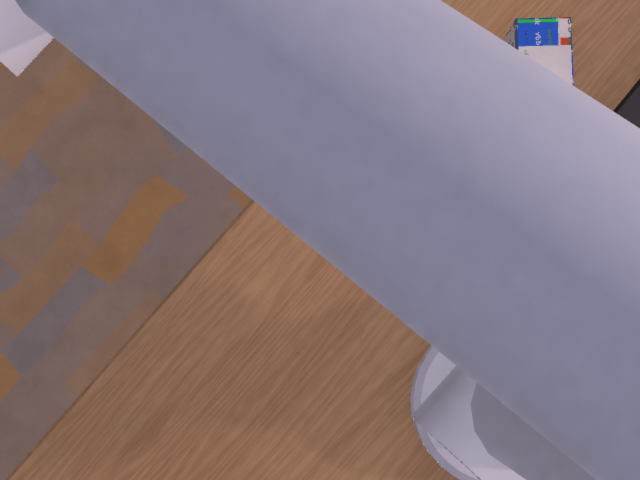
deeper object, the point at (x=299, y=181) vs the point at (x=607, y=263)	The point at (x=299, y=181)
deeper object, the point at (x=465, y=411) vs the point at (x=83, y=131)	The point at (x=83, y=131)
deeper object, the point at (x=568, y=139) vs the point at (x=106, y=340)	The point at (x=106, y=340)
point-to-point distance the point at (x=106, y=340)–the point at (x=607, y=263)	1.533 m
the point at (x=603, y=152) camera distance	0.256 m
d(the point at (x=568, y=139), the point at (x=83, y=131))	1.542 m
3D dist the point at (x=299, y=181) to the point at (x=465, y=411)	0.444 m
